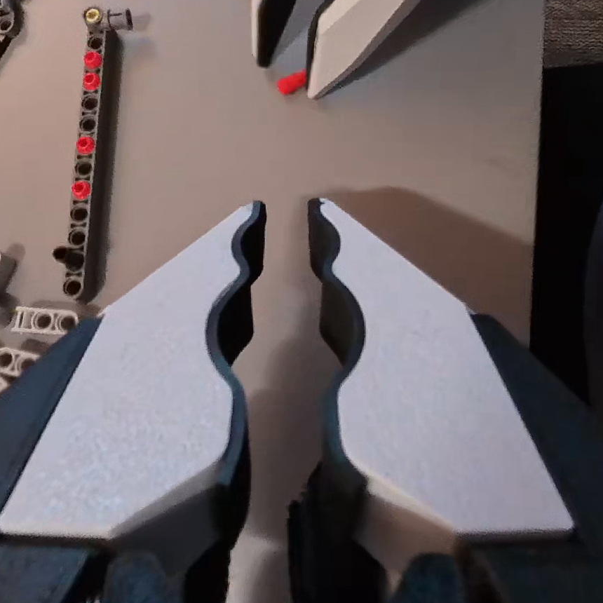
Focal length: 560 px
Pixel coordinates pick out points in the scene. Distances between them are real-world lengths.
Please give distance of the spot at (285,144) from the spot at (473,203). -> Roughly 2.4 inches.
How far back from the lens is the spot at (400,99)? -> Looks like 7.0 inches.
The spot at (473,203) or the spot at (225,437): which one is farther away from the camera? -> It would be the spot at (473,203).
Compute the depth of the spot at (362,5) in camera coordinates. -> That's 5.8 inches.
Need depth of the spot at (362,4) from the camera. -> Looks like 5.8 inches.
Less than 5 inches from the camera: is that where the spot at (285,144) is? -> Nope
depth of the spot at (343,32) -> Roughly 6.1 inches from the viewpoint.
